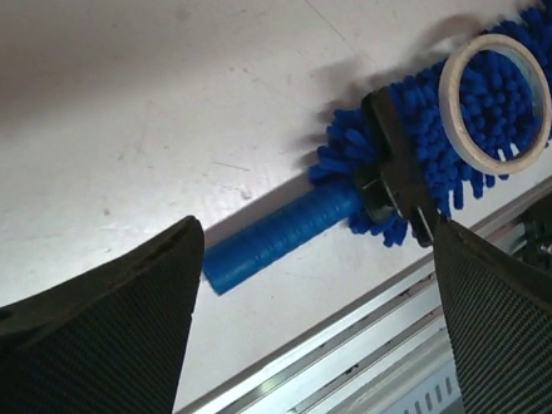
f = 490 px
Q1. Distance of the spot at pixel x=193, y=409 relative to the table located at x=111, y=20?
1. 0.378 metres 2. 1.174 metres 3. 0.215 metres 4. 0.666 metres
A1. 3.

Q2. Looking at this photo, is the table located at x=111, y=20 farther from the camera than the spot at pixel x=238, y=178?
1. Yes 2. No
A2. 2.

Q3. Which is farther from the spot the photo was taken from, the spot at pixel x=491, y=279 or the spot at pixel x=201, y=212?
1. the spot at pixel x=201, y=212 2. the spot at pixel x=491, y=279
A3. 1.

